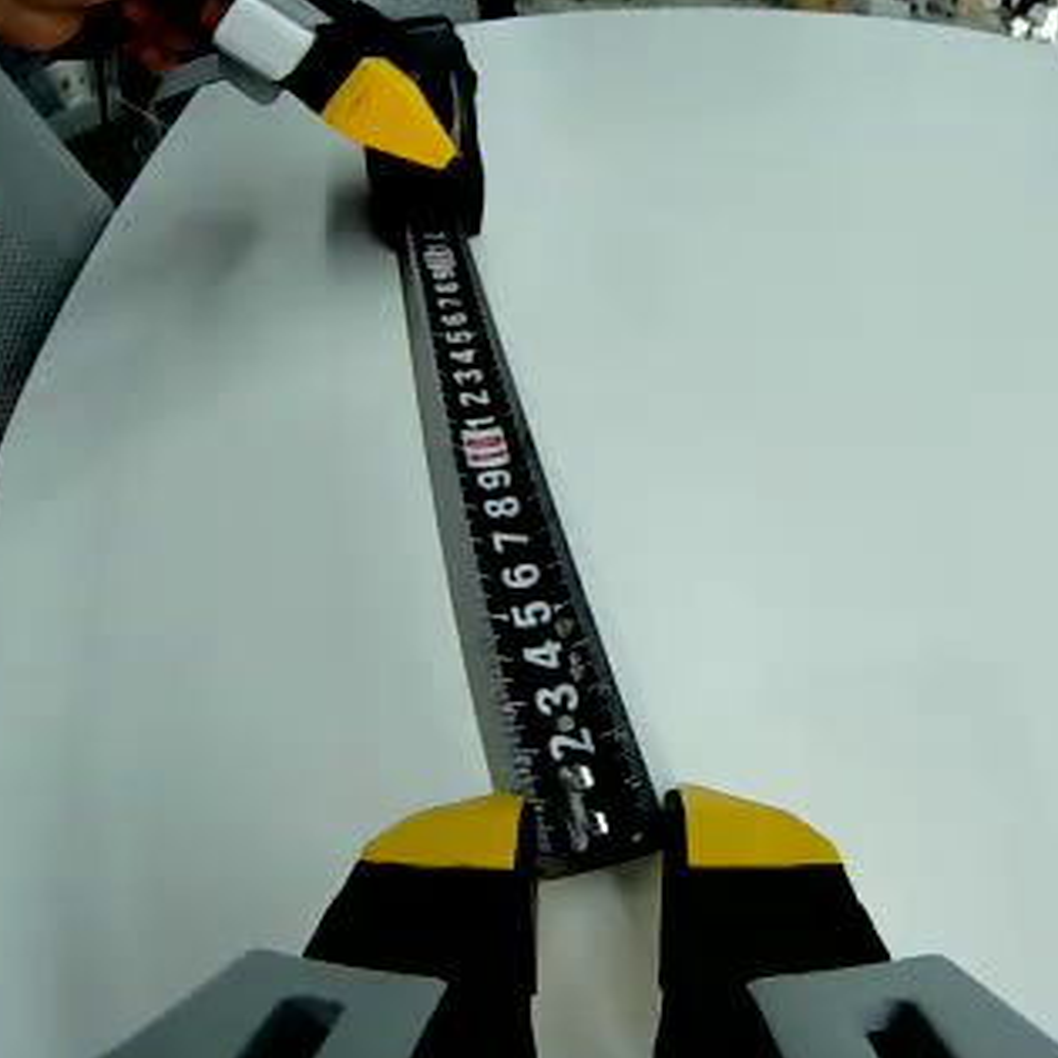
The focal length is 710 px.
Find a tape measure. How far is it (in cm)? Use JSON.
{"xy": [522, 612], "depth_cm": 14.0}
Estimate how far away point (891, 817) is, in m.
0.124
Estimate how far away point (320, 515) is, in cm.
17.6
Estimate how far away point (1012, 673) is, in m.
0.145
